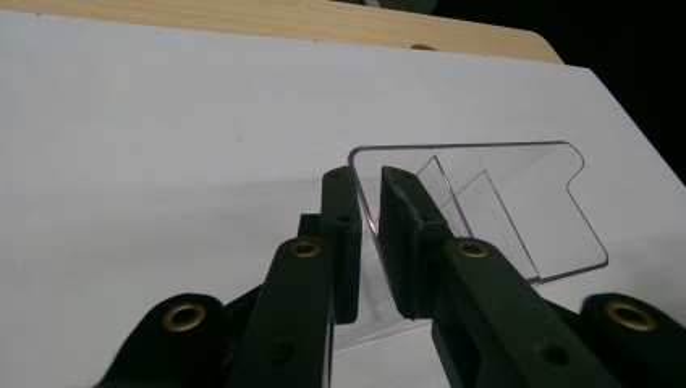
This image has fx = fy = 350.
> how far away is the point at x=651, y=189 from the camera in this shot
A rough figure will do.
Approx. 37 cm.
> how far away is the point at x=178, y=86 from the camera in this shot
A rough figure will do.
Approx. 24 cm.
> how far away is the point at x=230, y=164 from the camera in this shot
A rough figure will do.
Approx. 23 cm.
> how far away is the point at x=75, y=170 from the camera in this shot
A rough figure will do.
Approx. 19 cm.
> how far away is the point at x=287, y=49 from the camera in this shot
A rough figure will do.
Approx. 30 cm.
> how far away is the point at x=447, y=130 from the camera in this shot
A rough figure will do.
Approx. 31 cm.
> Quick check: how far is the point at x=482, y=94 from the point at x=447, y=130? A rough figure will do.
Approx. 8 cm.
